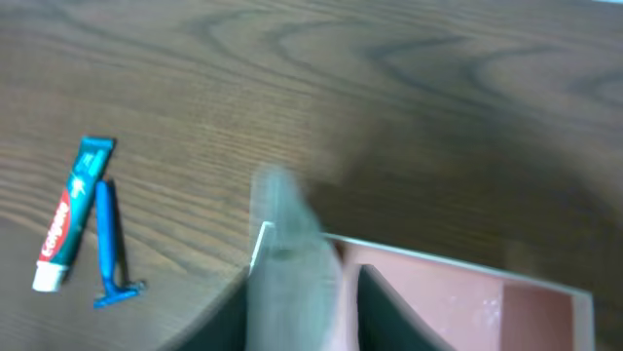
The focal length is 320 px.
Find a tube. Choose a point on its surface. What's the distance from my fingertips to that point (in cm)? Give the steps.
Where the fingertips would meet: at (307, 290), depth ≈ 9.5 cm
Tube: at (59, 249), depth ≈ 27.9 cm
Ahead = object depth - fingertip depth = 27.9 - 9.5 = 18.4 cm
Right of the fingertips ≈ -22.2 cm
Down from the fingertips ≈ 3.2 cm
Straight-line distance = √(ahead² + right² + down²) = √(18.4² + (-22.2)² + 3.2²) = 29.0 cm
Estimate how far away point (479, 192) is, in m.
0.280
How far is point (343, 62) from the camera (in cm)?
32.4
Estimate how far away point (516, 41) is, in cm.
31.4
